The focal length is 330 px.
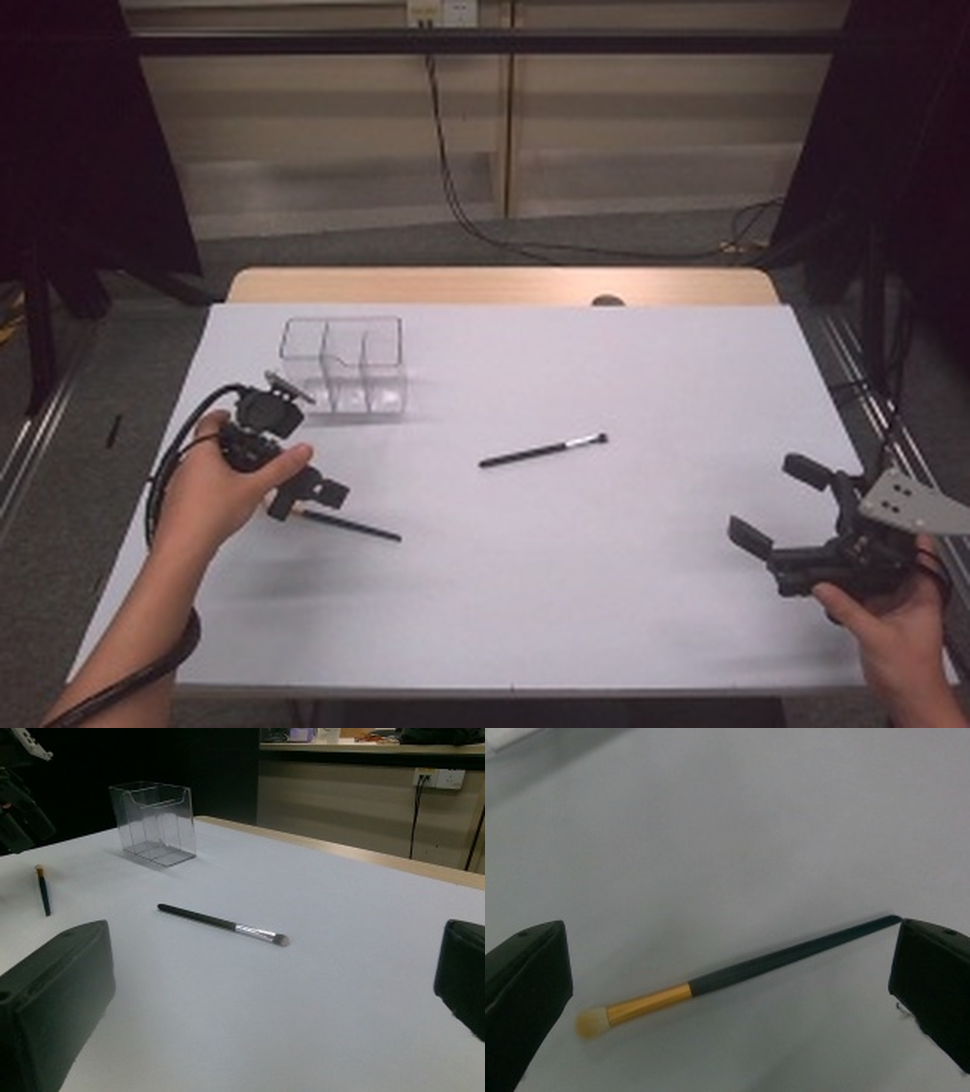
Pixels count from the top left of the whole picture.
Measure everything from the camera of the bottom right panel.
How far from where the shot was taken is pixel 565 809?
0.145 metres

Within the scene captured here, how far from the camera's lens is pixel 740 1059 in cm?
14.9

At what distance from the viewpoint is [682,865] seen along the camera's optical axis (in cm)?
15.4

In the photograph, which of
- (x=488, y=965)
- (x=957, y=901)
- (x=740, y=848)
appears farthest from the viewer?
(x=957, y=901)

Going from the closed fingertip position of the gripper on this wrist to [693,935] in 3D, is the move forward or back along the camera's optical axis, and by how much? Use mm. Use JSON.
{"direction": "forward", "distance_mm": 37}

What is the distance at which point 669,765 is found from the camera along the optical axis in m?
0.158

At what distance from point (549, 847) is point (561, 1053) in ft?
0.295

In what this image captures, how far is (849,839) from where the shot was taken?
0.175 m

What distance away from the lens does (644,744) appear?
15.7 centimetres

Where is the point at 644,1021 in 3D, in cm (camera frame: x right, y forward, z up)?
(-3.6, 14.1, -4.9)

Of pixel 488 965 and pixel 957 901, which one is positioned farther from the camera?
pixel 957 901

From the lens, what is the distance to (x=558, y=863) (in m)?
0.141

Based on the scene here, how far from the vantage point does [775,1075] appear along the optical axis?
0.151 m

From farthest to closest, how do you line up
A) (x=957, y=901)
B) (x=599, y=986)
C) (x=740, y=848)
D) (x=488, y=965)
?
(x=957, y=901) → (x=740, y=848) → (x=599, y=986) → (x=488, y=965)

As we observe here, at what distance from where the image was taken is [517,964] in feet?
0.204

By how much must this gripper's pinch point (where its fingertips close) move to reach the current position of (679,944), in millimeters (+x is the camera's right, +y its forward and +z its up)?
(-21, 35, -8)

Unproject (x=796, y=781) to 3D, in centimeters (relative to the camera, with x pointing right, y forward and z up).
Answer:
(3.5, 17.2, 6.6)

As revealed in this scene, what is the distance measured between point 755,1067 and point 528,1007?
113 millimetres

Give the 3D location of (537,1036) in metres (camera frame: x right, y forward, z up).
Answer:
(-0.041, 0.067, -0.027)

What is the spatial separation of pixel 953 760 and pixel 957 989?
18.1cm

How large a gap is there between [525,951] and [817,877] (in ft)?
0.449

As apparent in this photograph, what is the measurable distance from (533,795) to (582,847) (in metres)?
0.033

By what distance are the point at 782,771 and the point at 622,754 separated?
8.1 centimetres

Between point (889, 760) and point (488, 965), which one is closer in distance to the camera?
point (488, 965)

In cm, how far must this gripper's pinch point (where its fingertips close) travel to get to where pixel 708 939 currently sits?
4.0

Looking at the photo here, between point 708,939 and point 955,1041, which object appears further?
point 708,939

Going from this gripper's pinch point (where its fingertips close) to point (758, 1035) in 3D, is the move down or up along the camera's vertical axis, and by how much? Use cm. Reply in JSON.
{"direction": "down", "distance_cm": 5.0}
